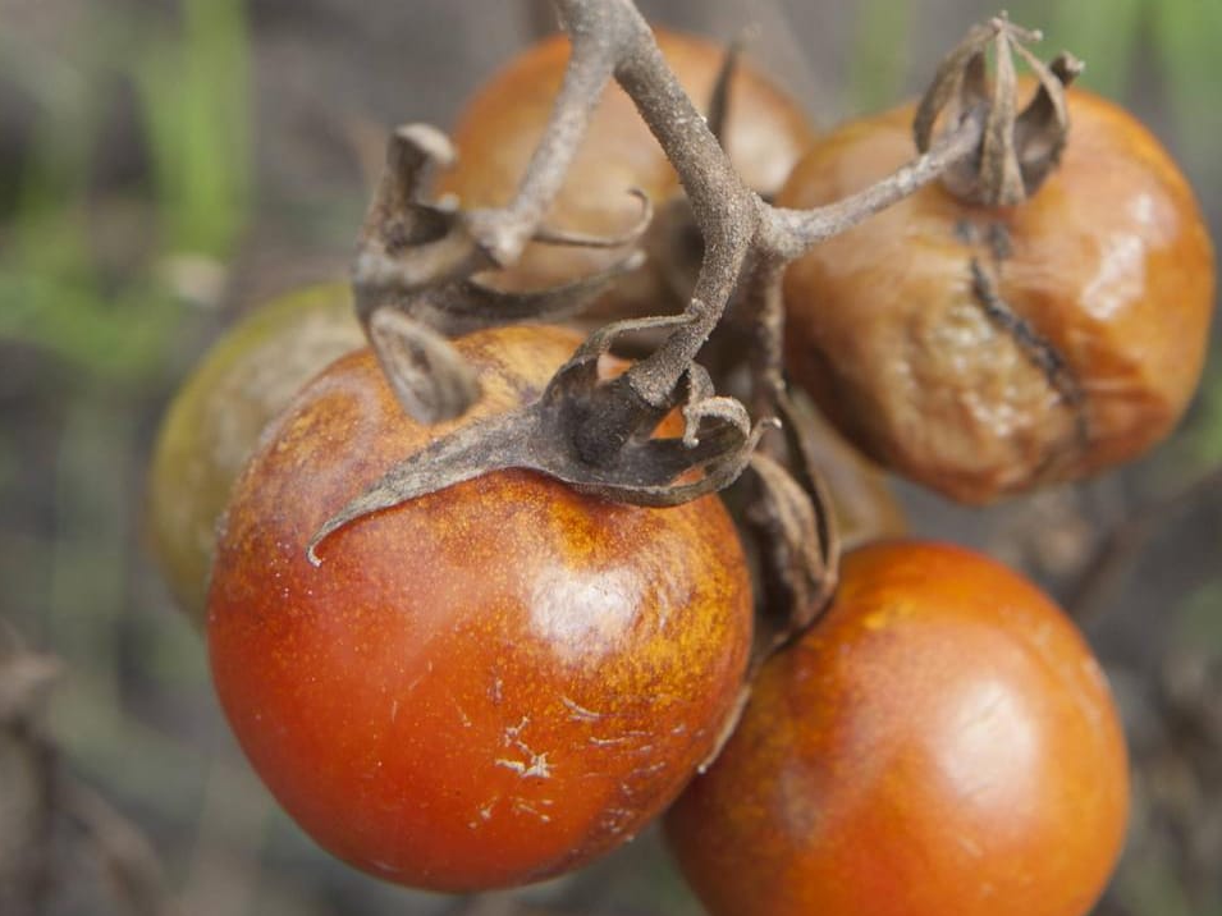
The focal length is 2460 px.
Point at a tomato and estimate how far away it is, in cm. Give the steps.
Pixel: (468, 641)
Opposite edges: (228, 523), (704, 754)
Size in the image = √((704 − 228)² + (754 − 523)²) = 529 px
Real size ≈ 4.6 cm
Depth = focal length × real size / size in the image = 2460 × 4.6 / 529 = 21.4 cm
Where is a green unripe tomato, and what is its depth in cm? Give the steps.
Pixel: (233, 425)
Opposite edges: (158, 563), (311, 288)
Size in the image = √((311 − 158)² + (563 − 288)²) = 315 px
Real size ≈ 3.4 cm
Depth = focal length × real size / size in the image = 2460 × 3.4 / 315 = 26.6 cm
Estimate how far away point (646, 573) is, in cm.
21.2
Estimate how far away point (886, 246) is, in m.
0.240
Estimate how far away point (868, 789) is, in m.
0.233
